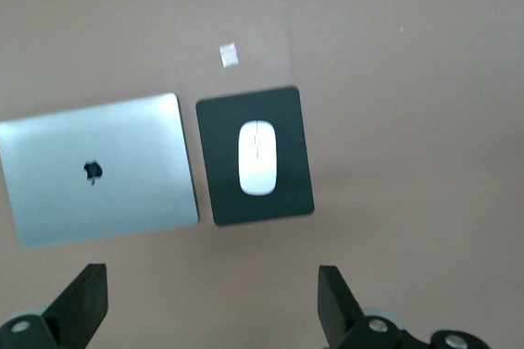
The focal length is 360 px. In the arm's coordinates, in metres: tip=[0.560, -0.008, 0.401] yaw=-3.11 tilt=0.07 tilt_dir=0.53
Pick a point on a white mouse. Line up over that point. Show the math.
White mouse: pixel (256, 147)
Spot straight below the gripper: (245, 147)
Error right in the image ≈ 0.017 m
Error up in the image ≈ 0.000 m
Image right, in the arm's axes = (cos(yaw), sin(yaw)) = (cos(-3.11), sin(-3.11)) = (-1.000, -0.032)
Image up, in the arm's axes = (-sin(yaw), cos(yaw)) = (0.032, -1.000)
Move = error right · image right + error up · image up = 0.017 · (-1.000, -0.032) + 0.000 · (0.032, -1.000) = (-0.017, -0.001) m
New position = tip + move = (0.560, -0.008) + (-0.017, -0.001) = (0.543, -0.009) m
Distance to move = √((-0.017)² + (-0.001)²) = 0.017 m
Lined up before the move (within 0.02 m)? 0.017 < 0.02, so yes
